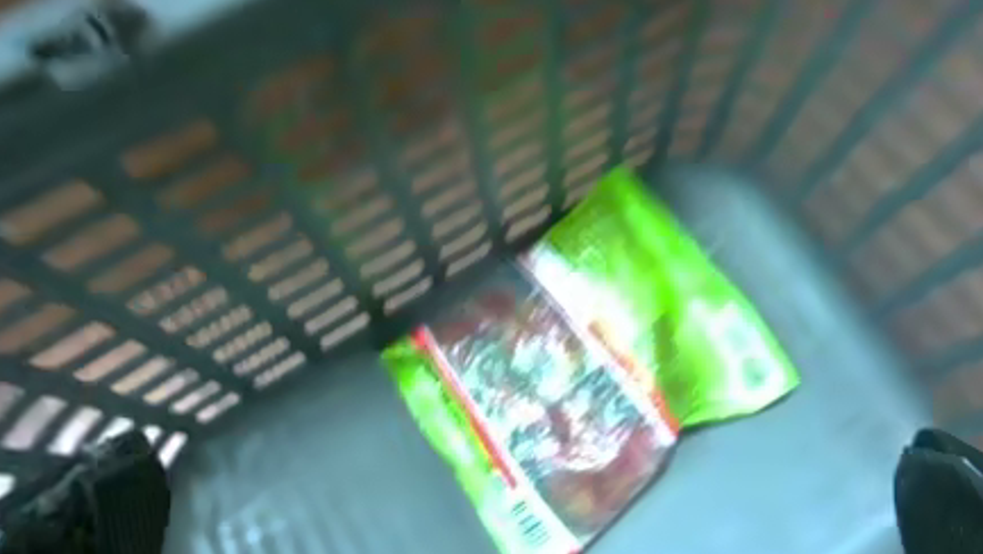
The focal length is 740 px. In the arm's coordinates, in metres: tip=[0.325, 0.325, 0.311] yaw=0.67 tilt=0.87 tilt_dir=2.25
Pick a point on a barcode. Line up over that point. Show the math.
Barcode: pixel (530, 525)
Spot straight below the gripper: (536, 515)
Gap right in the picture ≈ -0.002 m
Gap up in the picture ≈ -0.005 m
Picture right, in the arm's axes = (cos(yaw), sin(yaw)) = (cos(0.67), sin(0.67)) = (0.784, 0.621)
Picture up, in the arm's axes = (-sin(yaw), cos(yaw)) = (-0.621, 0.784)
Move = gap right · picture right + gap up · picture up = -0.002 · (0.784, 0.621) + (-0.005) · (-0.621, 0.784) = (0.002, -0.005) m
Target = tip + move = (0.325, 0.325) + (0.002, -0.005) = (0.327, 0.320) m
Distance to move = √(0.002² + (-0.005)²) = 0.005 m
Lined up to begin with (within 0.02 m)? 0.005 < 0.02, so yes
